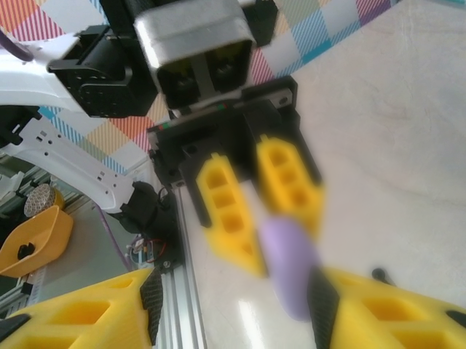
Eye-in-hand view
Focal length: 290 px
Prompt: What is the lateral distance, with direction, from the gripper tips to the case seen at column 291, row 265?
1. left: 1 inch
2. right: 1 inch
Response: 2

